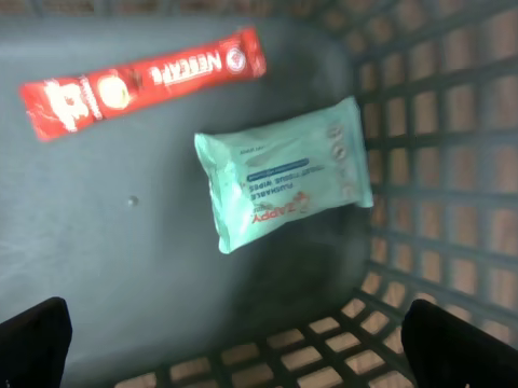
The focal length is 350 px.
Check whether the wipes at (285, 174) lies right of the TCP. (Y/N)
Y
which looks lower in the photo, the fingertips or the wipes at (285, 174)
The fingertips are lower in the photo.
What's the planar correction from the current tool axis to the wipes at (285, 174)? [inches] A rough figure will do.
It's 1 inch to the right and 1 inch down.
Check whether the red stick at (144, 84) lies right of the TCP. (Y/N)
N
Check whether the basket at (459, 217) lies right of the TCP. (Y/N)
Y
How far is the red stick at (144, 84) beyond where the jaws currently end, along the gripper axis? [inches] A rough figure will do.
Roughly 6 inches ahead of the tips.
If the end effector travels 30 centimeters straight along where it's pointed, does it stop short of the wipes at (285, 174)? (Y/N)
N
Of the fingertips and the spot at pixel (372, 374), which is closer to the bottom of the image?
The spot at pixel (372, 374) is nearer the bottom of the image than the fingertips.
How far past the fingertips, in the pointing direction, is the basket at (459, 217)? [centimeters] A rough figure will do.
Roughly 12 centimeters.
